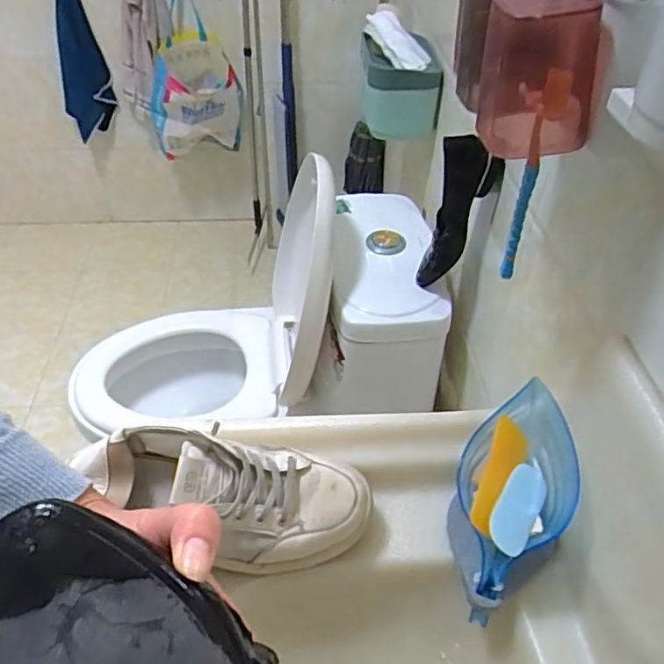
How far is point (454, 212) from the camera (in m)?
0.841
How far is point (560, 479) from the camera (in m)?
0.453
